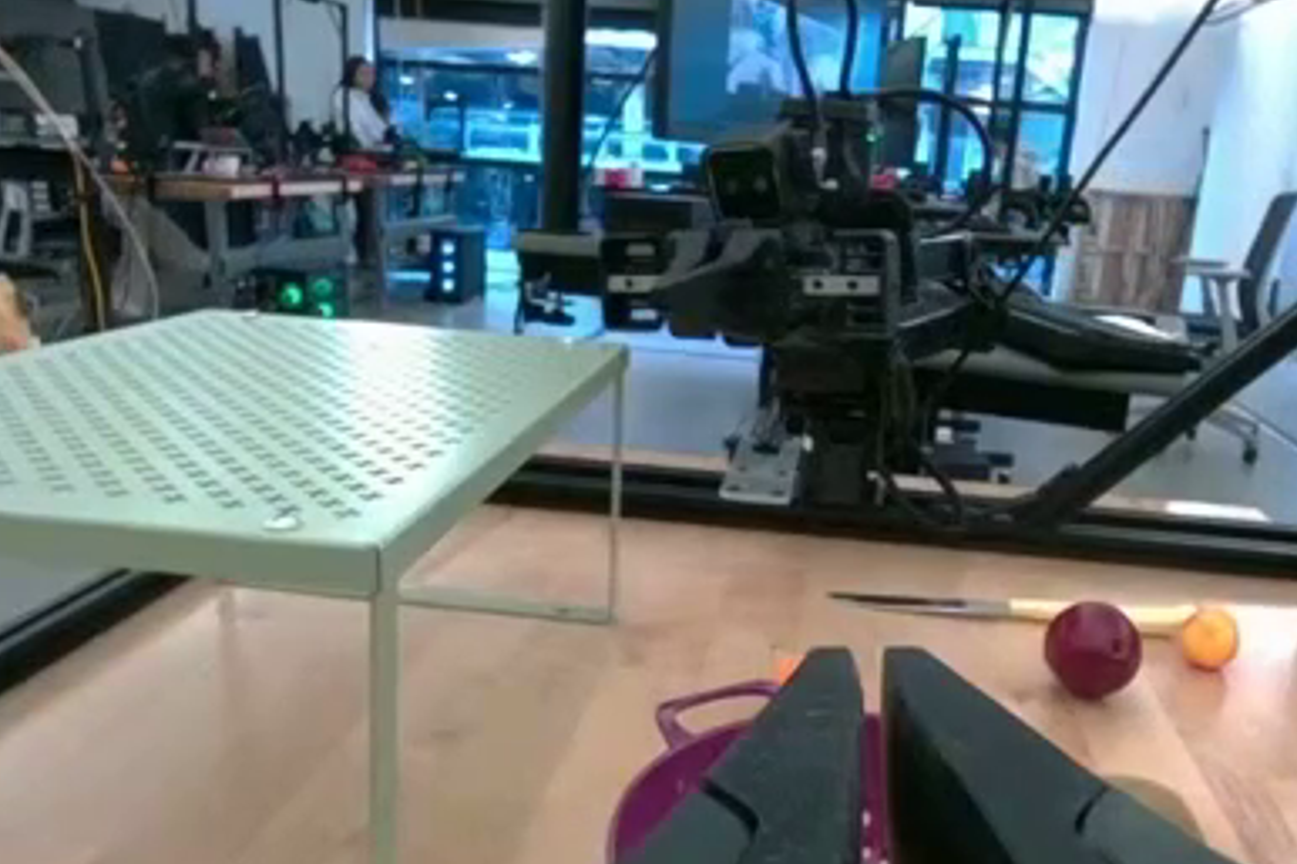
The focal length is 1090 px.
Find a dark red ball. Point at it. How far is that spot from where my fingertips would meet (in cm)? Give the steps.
Where the fingertips would meet: pixel (862, 685), depth: about 11.0 cm
Dark red ball: pixel (1093, 640), depth: about 54.3 cm
Ahead = object depth - fingertip depth = 54.3 - 11.0 = 43.3 cm
Right of the fingertips: about 15.6 cm
Down from the fingertips: about 5.4 cm
Distance = sqrt(ahead^2 + right^2 + down^2) = sqrt(43.3^2 + 15.6^2 + 5.4^2) = 46.3 cm
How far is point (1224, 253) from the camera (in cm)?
437.6
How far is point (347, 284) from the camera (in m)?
4.15
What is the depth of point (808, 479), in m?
0.79
